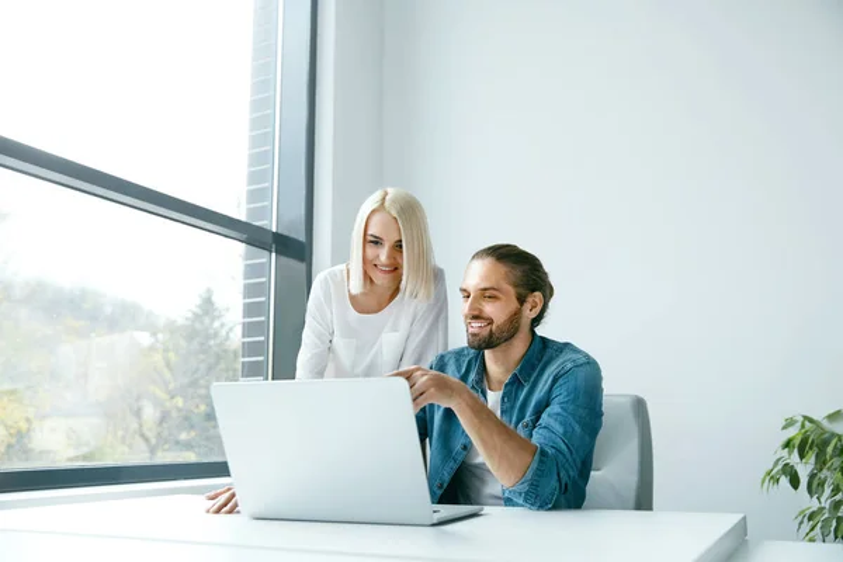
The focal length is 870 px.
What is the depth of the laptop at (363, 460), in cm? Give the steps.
Endpoints: (237, 507), (483, 507)
Actual span ≈ 34.7 cm
Span in pixels = 483 - 237 = 246 px
Distance from the camera = focal length × actual span / span in pixels = 870 × 34.7 / 246 = 122.7 cm
